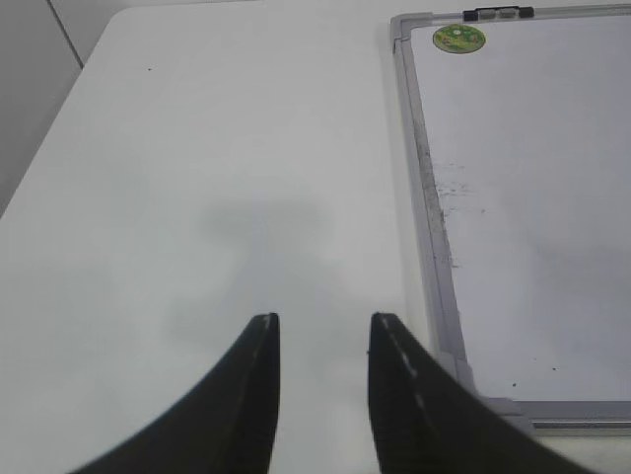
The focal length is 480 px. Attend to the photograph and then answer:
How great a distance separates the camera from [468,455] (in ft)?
0.211

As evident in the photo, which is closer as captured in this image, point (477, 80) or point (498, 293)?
point (498, 293)

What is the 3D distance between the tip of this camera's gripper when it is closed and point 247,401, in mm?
43

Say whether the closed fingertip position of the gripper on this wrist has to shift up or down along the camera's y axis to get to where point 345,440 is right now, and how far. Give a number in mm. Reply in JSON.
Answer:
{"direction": "down", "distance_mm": 94}

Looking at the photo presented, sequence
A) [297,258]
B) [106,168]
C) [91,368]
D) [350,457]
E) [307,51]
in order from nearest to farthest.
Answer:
1. [350,457]
2. [91,368]
3. [297,258]
4. [106,168]
5. [307,51]

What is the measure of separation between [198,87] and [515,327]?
0.393 m

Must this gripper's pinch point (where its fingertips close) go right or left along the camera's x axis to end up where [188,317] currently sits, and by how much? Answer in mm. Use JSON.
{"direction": "left", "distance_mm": 93}

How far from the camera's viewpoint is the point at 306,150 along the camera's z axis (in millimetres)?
451

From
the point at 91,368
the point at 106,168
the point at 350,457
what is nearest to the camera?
the point at 350,457

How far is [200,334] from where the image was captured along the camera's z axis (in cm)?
33.8

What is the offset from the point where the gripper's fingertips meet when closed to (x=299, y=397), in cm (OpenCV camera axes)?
(-1.3, 7.5, 18.5)

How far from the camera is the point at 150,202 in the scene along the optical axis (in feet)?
1.381

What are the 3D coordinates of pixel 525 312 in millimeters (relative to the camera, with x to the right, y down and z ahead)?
(142, 62, 330)

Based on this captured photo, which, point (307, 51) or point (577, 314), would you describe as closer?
point (577, 314)

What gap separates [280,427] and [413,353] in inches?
8.88

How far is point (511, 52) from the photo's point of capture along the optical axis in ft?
1.714

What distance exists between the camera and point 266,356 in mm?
95

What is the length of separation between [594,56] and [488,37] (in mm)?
109

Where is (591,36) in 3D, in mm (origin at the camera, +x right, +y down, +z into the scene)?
(300, -200, 532)

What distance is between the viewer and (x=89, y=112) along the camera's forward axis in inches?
20.08

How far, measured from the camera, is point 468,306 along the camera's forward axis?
336 mm

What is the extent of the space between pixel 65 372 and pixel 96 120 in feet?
0.897

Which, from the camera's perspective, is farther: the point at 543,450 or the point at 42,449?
the point at 42,449

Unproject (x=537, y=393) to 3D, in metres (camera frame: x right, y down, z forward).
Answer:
(0.135, 0.105, 0.296)

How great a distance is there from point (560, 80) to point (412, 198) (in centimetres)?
21.8

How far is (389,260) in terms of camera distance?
1.204 ft

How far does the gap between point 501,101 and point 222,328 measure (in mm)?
338
